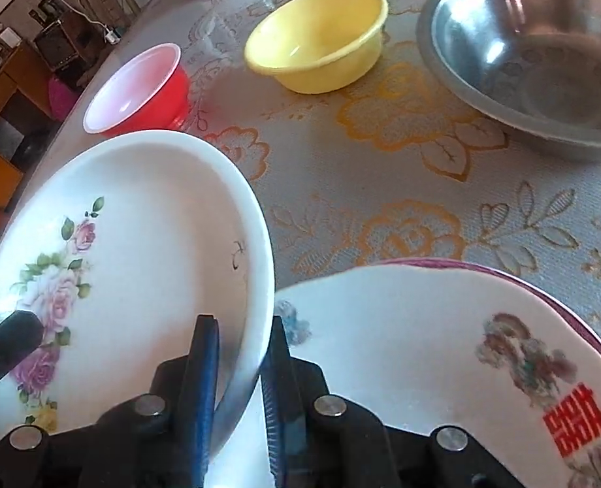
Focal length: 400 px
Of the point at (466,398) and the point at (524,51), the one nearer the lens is the point at (466,398).
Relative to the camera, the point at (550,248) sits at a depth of one hundred sixty-three millimetres.
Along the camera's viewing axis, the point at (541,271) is one hundred sixty-one millimetres out.
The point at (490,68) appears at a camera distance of two hundred twenty millimetres.
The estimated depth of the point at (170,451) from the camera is sixty-eight millimetres.
